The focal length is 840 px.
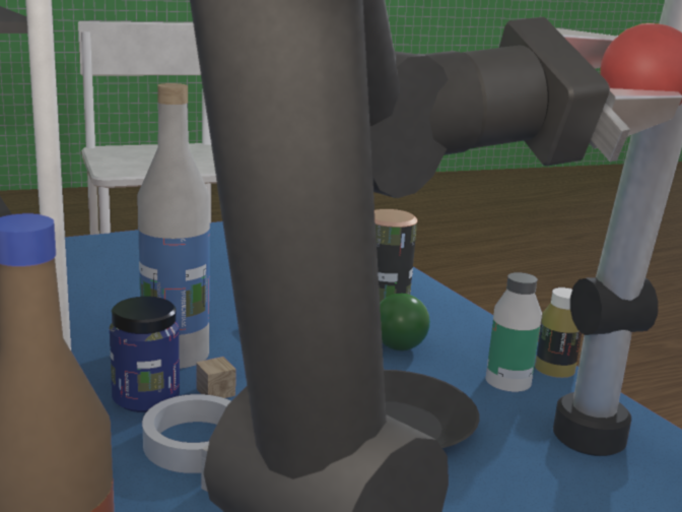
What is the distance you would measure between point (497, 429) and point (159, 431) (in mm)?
329

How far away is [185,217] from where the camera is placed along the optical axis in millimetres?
853

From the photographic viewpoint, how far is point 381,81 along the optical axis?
0.415 metres

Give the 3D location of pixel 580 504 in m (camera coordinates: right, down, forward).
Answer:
(0.203, 0.211, 0.723)

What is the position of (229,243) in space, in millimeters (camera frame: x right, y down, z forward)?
(-45, -5, 333)

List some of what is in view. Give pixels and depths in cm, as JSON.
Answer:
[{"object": "ball", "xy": [403, 321], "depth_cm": 94.7}, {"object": "bottle", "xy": [177, 228], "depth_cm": 85.4}, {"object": "jar", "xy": [144, 353], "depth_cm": 78.8}]

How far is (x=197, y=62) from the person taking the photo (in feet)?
8.800

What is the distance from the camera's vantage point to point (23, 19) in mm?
561

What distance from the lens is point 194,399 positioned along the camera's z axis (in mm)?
798

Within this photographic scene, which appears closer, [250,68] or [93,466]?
[250,68]

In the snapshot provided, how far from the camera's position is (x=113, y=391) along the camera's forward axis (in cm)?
81.8

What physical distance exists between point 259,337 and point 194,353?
0.589 metres

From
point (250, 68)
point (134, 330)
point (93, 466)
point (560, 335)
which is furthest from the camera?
point (560, 335)

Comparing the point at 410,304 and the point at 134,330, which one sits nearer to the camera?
the point at 134,330

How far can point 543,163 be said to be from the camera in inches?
20.95

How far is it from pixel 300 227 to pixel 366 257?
36 mm

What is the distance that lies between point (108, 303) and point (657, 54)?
750 mm

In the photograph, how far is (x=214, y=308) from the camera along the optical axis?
1068mm
